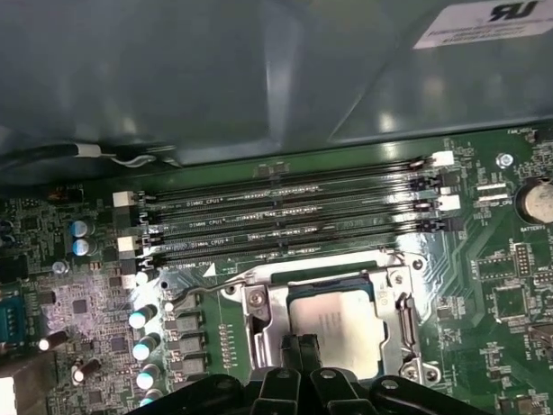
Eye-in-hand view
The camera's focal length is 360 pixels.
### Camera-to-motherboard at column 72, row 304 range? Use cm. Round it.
18

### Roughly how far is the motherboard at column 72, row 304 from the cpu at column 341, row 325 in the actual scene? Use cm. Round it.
13

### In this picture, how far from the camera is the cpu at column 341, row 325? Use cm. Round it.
17

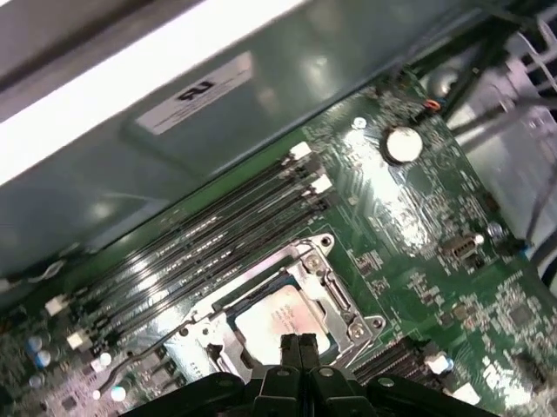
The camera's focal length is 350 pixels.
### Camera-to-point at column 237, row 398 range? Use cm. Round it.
10

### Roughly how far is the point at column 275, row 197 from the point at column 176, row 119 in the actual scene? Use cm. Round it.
11

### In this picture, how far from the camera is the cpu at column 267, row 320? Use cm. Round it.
19

